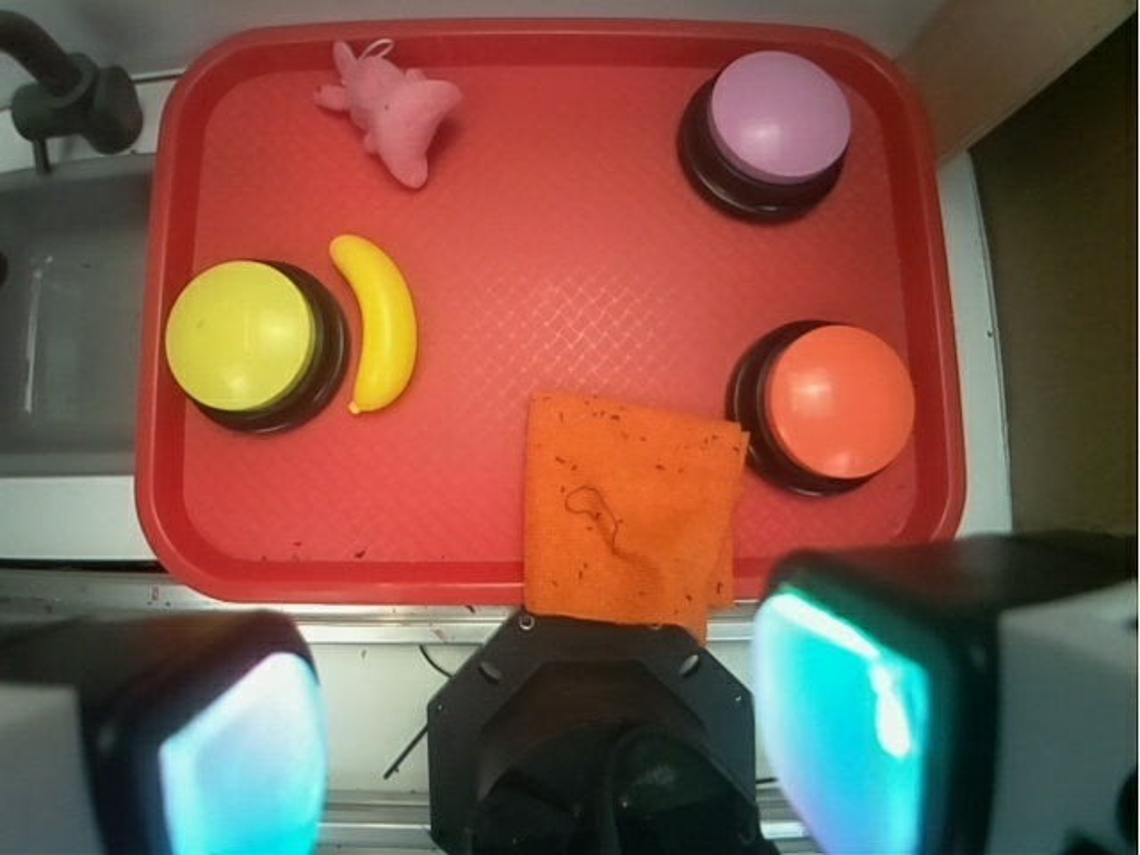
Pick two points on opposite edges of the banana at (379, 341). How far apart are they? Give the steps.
True span ≈ 8.1 cm
Opposite edges: (367, 241), (388, 405)
Span in the image = √((388 − 367)² + (405 − 241)²) = 165 px
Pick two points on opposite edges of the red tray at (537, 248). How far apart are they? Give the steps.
True span ≈ 41.2 cm
Opposite edges: (145, 313), (950, 313)
Span in the image = 950 − 145 = 805 px
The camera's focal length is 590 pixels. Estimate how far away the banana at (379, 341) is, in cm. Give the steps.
Distance from the camera = focal length × true span / span in the image = 590 × 8.1 / 165 = 29.0 cm
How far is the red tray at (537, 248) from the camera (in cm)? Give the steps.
Distance from the camera = focal length × true span / span in the image = 590 × 41.2 / 805 = 30.2 cm
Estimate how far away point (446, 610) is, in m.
0.296
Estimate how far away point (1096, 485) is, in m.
0.253
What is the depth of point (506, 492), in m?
0.295
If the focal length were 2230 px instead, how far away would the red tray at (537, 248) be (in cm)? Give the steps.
Distance from the camera = focal length × true span / span in the image = 2230 × 41.2 / 805 = 114.1 cm
